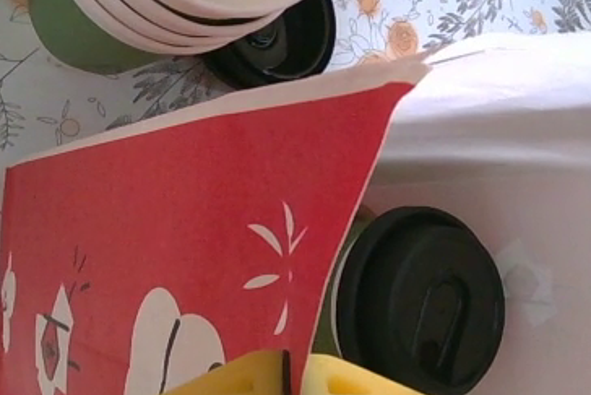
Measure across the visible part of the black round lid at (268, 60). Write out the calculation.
True size ≈ 7.5 cm
Endpoints: (229, 84), (335, 20)
Size in the image = sqrt((335 - 229)^2 + (84 - 20)^2) = 124 px
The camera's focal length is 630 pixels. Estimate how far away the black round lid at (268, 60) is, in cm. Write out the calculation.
Depth = focal length * true size / size in the image = 630 * 7.5 / 124 = 38.1 cm
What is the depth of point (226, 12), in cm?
19.6
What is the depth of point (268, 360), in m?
0.09
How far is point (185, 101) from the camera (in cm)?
35.2
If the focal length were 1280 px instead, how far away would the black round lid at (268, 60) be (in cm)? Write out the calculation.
Depth = focal length * true size / size in the image = 1280 * 7.5 / 124 = 77.4 cm
